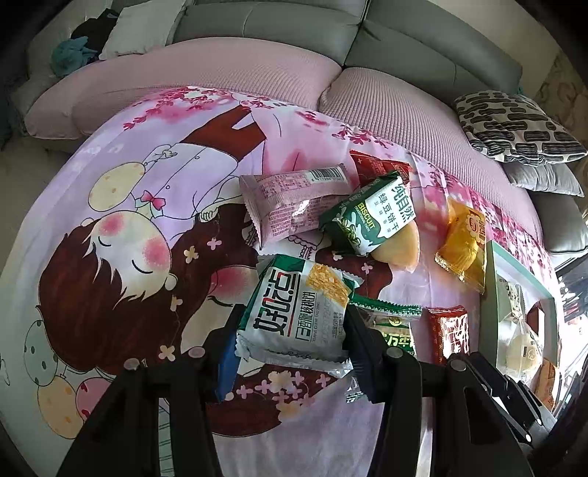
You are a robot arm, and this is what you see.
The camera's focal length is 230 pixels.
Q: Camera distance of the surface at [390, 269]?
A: Approximately 7.5 in
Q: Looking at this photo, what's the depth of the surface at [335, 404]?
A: Approximately 5.2 in
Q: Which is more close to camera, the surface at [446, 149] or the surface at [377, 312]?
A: The surface at [377, 312]
